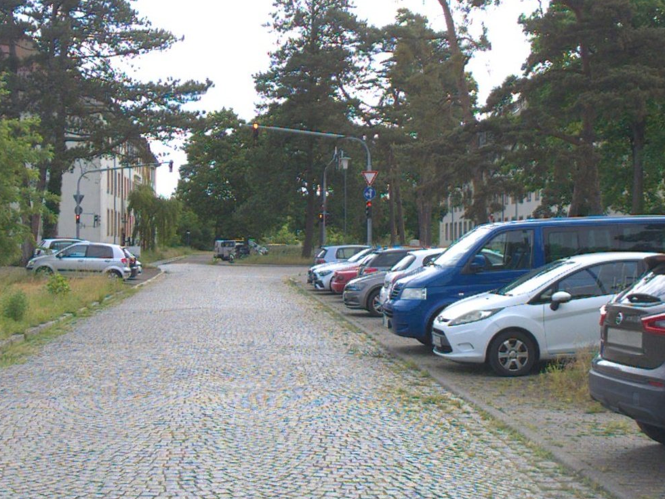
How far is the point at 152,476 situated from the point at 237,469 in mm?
580

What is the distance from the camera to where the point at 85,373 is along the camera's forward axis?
43.7ft

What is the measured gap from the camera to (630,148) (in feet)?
177

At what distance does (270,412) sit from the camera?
10.1 m

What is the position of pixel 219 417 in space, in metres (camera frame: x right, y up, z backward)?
(-1.01, -1.44, -9.76)

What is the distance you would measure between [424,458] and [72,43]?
4859 cm

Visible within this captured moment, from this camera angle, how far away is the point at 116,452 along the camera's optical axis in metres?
8.00

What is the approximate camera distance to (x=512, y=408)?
36.9ft

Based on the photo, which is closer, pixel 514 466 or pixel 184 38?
pixel 514 466

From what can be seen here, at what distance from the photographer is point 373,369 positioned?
14.6 m

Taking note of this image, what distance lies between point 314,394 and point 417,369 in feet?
11.6

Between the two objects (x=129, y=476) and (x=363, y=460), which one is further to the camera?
(x=363, y=460)

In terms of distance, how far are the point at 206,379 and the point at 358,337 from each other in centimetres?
734

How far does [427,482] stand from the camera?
7309mm

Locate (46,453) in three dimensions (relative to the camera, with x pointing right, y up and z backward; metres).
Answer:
(-2.13, -1.45, -8.02)

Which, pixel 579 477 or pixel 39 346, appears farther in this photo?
pixel 39 346

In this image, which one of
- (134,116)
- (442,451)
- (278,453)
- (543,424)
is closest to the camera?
(278,453)

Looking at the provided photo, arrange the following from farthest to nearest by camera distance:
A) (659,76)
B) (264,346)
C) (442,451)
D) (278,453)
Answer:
(659,76), (264,346), (442,451), (278,453)

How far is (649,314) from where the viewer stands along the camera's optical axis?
8.10 meters

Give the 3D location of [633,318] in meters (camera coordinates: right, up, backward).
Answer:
(2.25, -0.50, -8.44)

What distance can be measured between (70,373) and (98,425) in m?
4.09

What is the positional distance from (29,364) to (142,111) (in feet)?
152

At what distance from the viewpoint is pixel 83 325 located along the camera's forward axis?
21824 millimetres
